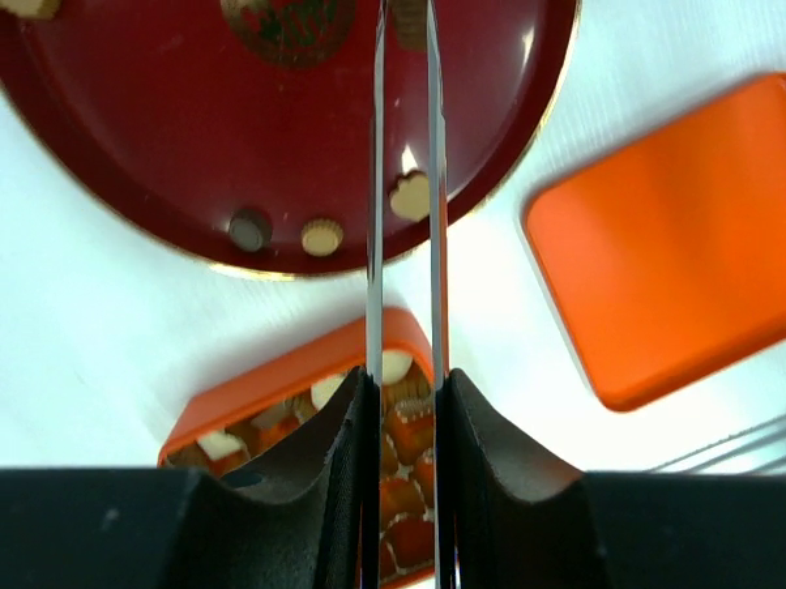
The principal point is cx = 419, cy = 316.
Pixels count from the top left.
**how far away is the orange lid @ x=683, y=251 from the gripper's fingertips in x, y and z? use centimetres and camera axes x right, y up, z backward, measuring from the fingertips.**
(18.4, 6.2, -19.8)

